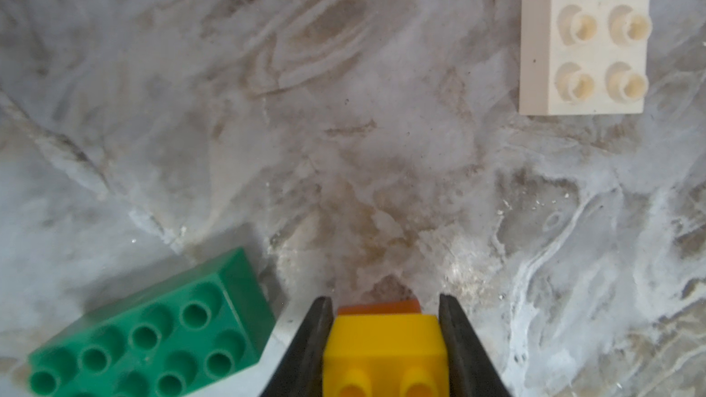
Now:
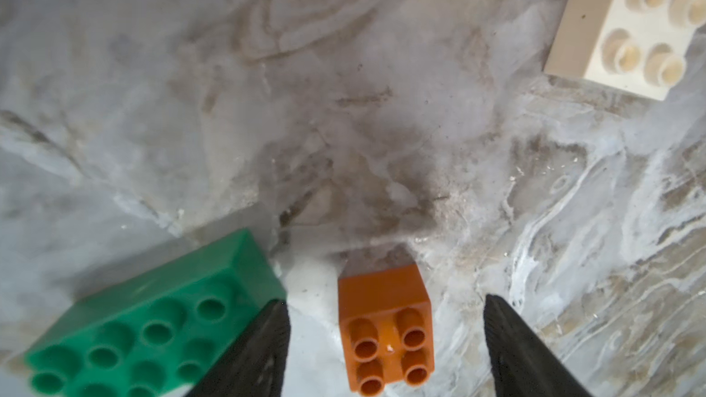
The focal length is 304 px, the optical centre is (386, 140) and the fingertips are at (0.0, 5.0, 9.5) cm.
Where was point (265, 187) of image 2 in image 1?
[259, 209]
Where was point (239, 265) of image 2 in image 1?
[227, 278]
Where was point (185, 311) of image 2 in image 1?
[172, 319]
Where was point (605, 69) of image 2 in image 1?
[564, 101]
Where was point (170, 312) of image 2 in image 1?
[159, 319]
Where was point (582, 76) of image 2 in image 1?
[547, 112]
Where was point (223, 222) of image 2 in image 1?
[219, 241]
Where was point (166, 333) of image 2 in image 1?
[152, 338]
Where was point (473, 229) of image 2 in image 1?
[462, 265]
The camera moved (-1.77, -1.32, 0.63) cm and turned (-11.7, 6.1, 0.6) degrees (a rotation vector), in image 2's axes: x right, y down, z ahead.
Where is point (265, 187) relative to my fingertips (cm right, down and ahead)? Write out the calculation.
Same point in image 1: (259, 209)
Lens distortion: small
Corrected for the turn = (259, 209) rotated by (11.7, -6.1, -0.6) degrees = (223, 149)
Disparity in x = 223 - 265 = -42 px
Pixels from centre = 223 - 386 = -163 px
Depth = (focal length * move right - pixels from centre * move ahead) / disparity = (304 * (-1.77) - (-163) * 0.63) / (-42) = (-538.08 - (-102.69)) / (-42) = -435.39 / (-42) = 10.4 cm
Right of the camera = (x - centre x) * depth / focal length = (265 - 386) * 10.4 / 304 = -4.1 cm
Down from the camera = (y - centre y) * depth / focal length = (187 - 140) * 10.4 / 304 = 1.6 cm
From the fingertips = (right, down, depth) - fingertips = (-4.1, 1.6, 10.4) - (0.0, 5.0, 9.5) = (-4.1, -3.4, 0.9) cm
Between the fingers? no
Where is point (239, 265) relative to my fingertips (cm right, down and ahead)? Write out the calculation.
Same point in image 1: (227, 278)
Lens distortion: small
Corrected for the turn = (227, 278) rotated by (11.7, -6.1, -0.6) degrees = (198, 216)
Disparity in y = 216 - 265 = -49 px
Pixels from centre = 216 - 140 = 76 px
Depth = (focal length * move down - pixels from centre * move ahead) / disparity = (304 * (-1.32) - 76 * 0.63) / (-49) = (-401.28 - 47.88) / (-49) = -449.16 / (-49) = 9.2 cm
Right of the camera ~ -4.4 cm
Down from the camera ~ 3.5 cm
From the fingertips = (right, down, depth) - fingertips = (-4.4, 3.5, 9.2) - (0.0, 5.0, 9.5) = (-4.4, -1.5, -0.3) cm
Between the fingers? maybe
